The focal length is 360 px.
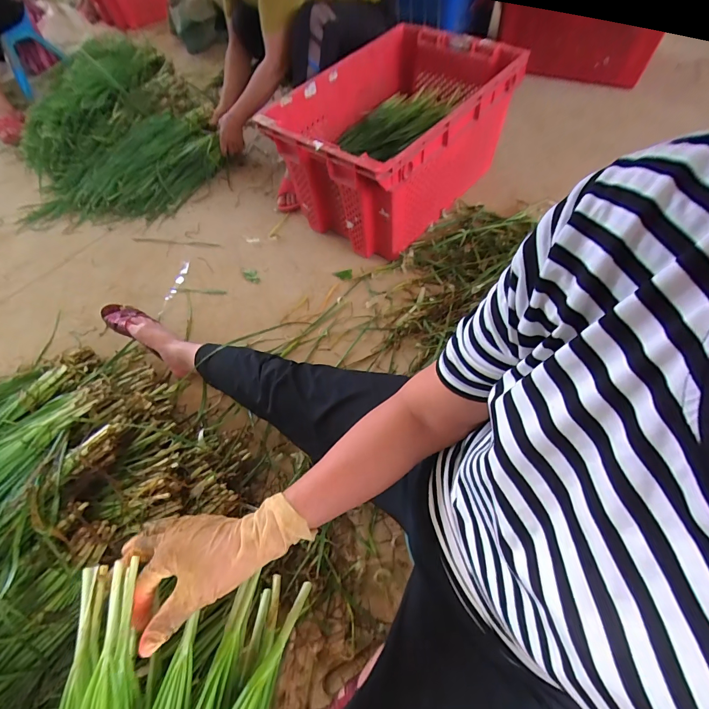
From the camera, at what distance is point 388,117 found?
3.475ft

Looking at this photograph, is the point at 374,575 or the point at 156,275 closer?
the point at 374,575

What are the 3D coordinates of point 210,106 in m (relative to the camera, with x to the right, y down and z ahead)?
(-0.516, -0.887, 1.282)

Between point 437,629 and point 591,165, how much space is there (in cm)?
172.4

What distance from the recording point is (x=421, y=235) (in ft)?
3.398

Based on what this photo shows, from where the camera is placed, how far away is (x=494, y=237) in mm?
957

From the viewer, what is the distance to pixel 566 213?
0.216 meters

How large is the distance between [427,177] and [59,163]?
133.6 centimetres

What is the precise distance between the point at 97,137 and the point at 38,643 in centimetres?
139.6

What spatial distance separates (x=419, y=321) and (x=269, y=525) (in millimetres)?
650

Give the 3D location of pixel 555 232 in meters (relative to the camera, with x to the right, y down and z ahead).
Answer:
(0.122, -0.074, 0.217)

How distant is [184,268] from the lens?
1.062 metres

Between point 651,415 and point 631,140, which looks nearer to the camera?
point 651,415

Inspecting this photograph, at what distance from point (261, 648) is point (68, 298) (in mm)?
1070

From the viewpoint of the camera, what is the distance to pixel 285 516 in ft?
1.057

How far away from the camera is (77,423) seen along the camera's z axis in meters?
0.632

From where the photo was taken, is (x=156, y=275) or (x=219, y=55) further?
(x=219, y=55)

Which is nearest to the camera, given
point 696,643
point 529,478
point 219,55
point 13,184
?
point 696,643

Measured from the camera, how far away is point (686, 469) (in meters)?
0.164

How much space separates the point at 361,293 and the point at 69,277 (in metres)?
0.854

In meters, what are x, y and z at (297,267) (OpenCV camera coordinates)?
(-0.164, -0.253, 1.037)

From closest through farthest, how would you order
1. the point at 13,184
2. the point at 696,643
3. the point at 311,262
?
the point at 696,643 → the point at 311,262 → the point at 13,184

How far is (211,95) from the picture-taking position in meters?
1.553
